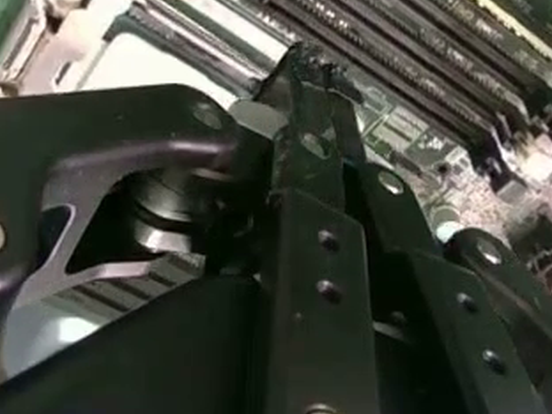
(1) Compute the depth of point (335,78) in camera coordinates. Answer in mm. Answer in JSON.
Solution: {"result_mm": 151}
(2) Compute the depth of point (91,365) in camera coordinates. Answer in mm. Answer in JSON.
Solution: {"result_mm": 68}
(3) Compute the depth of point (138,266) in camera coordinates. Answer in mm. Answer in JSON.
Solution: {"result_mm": 110}
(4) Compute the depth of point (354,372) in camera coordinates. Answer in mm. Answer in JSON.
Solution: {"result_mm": 74}
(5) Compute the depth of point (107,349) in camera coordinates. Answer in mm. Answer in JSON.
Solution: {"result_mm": 71}
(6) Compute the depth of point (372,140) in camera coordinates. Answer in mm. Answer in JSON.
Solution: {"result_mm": 198}
